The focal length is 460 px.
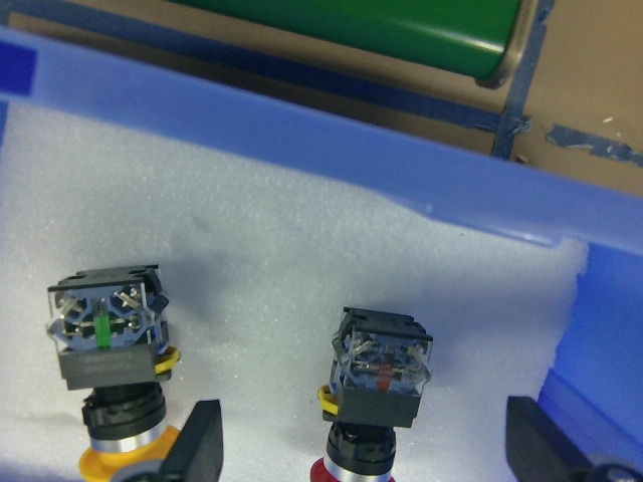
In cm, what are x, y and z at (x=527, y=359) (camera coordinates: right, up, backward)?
(9.9, -5.8, -22.7)

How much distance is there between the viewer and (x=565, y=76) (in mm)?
217

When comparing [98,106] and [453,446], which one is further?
[453,446]

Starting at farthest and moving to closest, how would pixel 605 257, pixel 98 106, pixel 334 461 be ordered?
pixel 605 257 > pixel 334 461 > pixel 98 106

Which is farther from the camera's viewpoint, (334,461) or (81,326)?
(334,461)

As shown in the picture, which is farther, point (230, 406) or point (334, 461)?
point (230, 406)

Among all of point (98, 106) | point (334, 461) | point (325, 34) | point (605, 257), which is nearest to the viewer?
point (98, 106)

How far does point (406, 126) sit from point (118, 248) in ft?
0.450

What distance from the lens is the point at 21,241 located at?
191 millimetres

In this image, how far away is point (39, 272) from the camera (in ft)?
0.638

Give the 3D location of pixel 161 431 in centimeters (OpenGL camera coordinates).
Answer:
(-6.7, -7.8, -18.9)

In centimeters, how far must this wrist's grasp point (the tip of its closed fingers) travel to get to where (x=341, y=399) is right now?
2.5

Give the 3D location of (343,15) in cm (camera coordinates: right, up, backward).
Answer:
(0.5, 7.0, -14.5)

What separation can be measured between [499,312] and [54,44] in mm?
203

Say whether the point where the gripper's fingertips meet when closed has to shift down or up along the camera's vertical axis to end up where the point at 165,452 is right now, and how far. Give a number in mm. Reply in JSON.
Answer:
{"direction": "down", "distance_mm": 27}

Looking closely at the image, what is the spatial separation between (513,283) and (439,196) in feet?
0.477

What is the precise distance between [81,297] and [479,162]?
0.481 feet

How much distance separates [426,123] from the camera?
0.213 m

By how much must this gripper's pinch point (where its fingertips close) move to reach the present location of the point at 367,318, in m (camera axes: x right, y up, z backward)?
(0.006, 0.025, -0.037)

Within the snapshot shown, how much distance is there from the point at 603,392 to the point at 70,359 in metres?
0.214

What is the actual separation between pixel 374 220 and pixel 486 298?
0.066m

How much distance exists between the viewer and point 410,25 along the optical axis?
5.71 inches

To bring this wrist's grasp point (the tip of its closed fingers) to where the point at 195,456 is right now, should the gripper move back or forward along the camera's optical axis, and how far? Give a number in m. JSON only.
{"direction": "back", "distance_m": 0.043}

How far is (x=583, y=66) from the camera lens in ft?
0.713

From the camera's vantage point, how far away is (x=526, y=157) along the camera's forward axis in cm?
22.3

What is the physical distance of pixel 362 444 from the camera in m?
0.188

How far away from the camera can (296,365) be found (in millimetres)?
217
